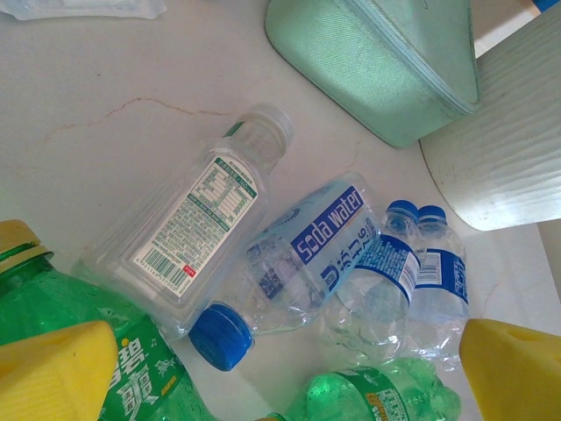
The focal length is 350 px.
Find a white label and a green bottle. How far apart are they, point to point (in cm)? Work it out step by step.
White label: at (197, 225), depth ≈ 16.2 cm
Green bottle: at (44, 300), depth ≈ 13.0 cm
Offset across the image ≈ 5.8 cm
Depth offset = 16.2 − 13.0 = 3.2 cm
Distance = √(offset across the image² + depth offset²) = √(5.8² + 3.2²) = 6.6 cm
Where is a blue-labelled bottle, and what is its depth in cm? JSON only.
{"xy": [299, 260], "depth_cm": 19.6}
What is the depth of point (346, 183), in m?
0.24
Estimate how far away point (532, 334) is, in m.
0.08
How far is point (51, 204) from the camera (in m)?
0.18
